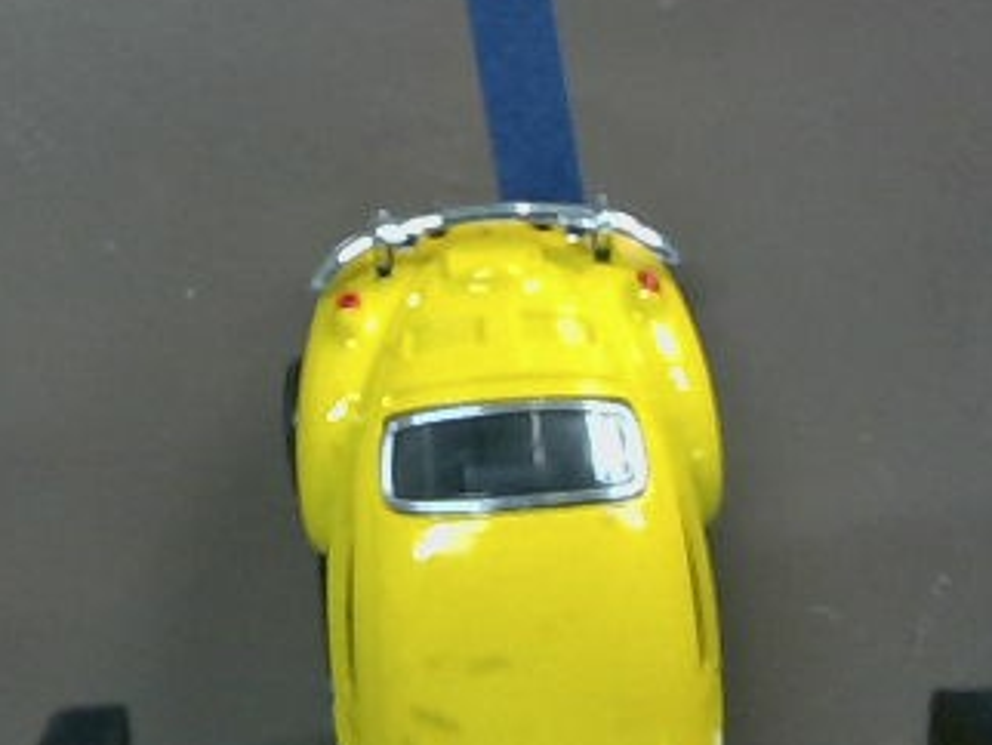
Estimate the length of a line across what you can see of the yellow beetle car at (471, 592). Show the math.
Actual size ≈ 3.9 cm
Edge pixels: (329, 601), (713, 577)
Size in the image = √((713 - 329)² + (601 - 577)²) = 385 px
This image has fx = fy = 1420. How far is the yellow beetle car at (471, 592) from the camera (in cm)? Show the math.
Depth = focal length × actual size / size in the image = 1420 × 3.9 / 385 = 14.4 cm
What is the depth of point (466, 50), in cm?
17.1
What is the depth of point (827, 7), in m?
0.17
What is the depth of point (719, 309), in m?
0.17
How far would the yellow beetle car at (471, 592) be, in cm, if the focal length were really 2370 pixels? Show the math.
Depth = focal length × actual size / size in the image = 2370 × 3.9 / 385 = 24.0 cm
